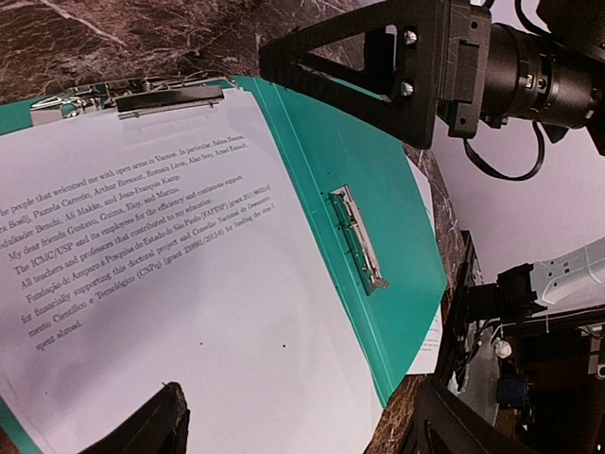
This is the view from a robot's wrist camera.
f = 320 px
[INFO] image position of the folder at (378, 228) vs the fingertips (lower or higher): higher
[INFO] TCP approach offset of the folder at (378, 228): 232 millimeters
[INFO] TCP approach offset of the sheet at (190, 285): 73 millimeters
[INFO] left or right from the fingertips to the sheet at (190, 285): left
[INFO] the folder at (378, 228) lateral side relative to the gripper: right
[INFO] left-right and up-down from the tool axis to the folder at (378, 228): right: 82 millimeters; down: 44 millimeters
